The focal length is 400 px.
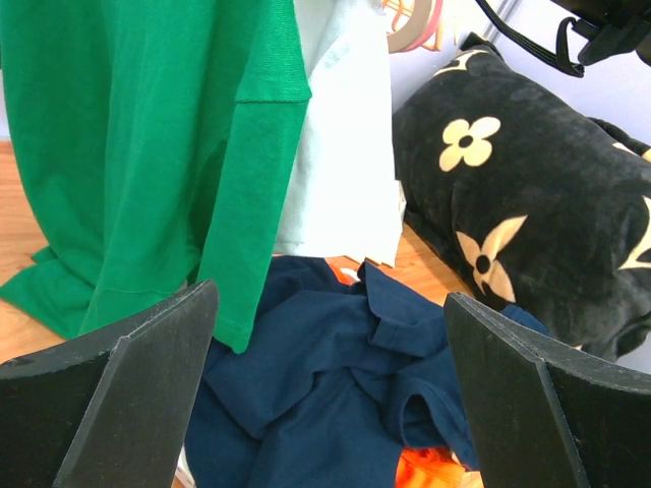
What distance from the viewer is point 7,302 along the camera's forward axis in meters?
0.406

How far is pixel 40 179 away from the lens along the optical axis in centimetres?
37.7

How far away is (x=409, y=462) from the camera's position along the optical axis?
0.312m

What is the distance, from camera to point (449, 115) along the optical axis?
0.723 meters

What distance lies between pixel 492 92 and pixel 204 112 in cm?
63.4

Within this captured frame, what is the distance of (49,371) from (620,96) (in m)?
0.923

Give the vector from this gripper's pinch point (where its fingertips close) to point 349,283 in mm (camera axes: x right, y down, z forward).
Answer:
(22, 24, 329)

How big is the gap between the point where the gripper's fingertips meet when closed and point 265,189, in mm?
78

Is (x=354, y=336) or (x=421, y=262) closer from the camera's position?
(x=354, y=336)

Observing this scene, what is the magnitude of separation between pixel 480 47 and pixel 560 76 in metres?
0.176

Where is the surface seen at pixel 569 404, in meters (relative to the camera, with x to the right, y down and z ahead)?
(0.042, 0.028, 0.070)

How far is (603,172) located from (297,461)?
1.878 ft

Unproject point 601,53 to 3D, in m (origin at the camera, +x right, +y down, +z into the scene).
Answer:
(0.128, -0.092, 0.186)

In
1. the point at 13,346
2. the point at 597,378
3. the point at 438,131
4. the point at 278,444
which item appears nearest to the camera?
the point at 597,378

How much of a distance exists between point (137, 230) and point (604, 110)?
2.767 feet

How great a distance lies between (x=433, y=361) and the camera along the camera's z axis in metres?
0.316

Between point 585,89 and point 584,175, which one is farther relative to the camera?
point 585,89

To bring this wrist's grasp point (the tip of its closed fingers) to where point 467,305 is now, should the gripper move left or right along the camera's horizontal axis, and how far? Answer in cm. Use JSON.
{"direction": "right", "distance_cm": 4.3}

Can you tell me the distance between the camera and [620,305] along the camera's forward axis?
0.553 m

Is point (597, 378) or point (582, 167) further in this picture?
point (582, 167)

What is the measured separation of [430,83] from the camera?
80.5 centimetres

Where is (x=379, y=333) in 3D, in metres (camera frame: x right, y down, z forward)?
(0.036, 0.065, 0.299)

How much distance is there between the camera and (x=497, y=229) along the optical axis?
2.054ft

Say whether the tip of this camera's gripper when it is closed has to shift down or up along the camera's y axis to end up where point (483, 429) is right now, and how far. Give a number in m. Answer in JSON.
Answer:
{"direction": "down", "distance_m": 0.032}

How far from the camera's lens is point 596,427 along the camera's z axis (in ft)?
0.206

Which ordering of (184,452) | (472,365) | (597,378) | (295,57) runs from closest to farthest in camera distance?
(597,378) → (472,365) → (295,57) → (184,452)

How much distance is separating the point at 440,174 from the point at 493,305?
0.244 meters
